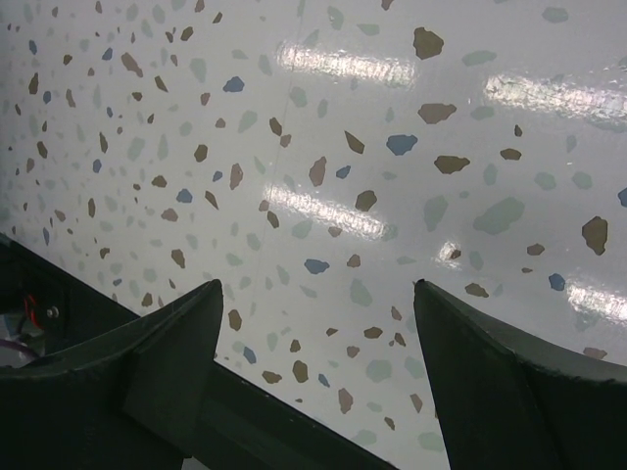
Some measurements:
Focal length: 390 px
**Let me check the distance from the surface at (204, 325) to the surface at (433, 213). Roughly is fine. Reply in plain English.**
roughly 6 inches

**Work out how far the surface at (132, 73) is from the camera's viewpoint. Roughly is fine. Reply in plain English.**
Estimated at 13 inches.

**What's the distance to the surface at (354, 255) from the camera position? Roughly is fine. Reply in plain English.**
I'd estimate 10 inches.

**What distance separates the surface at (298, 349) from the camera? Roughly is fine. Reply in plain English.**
12 inches, roughly.

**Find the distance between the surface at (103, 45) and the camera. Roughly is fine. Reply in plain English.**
13 inches.

